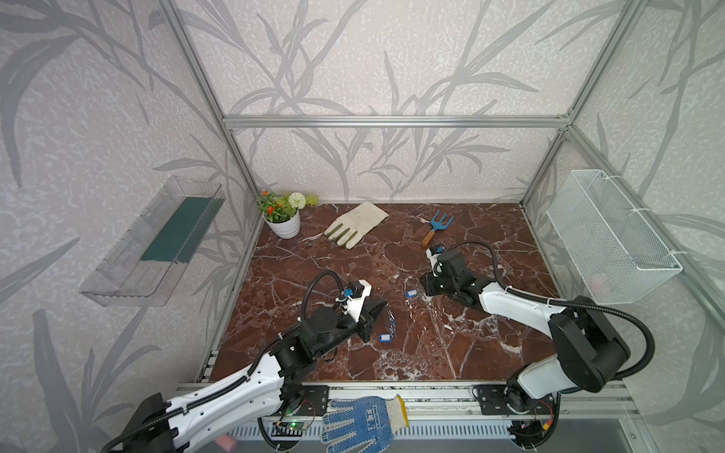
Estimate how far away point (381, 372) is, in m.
0.80
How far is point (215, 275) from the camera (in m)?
0.96
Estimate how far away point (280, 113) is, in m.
0.96
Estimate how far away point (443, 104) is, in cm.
95.0
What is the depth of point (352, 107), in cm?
95.7
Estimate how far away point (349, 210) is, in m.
1.21
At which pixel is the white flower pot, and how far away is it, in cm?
(288, 228), 105.8 cm
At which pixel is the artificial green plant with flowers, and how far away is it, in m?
(277, 208), 1.008 m
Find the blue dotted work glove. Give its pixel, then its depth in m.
(377, 415), 0.725 m
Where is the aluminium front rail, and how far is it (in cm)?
(437, 413), 74.1 cm
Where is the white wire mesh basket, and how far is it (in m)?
(621, 257), 0.640 m
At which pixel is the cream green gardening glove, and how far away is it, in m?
(349, 230), 1.116 m
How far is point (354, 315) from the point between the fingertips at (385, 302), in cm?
10.3
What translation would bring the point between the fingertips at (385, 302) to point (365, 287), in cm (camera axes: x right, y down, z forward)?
-4.7, -6.0, -9.6
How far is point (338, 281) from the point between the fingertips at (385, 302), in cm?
17.1
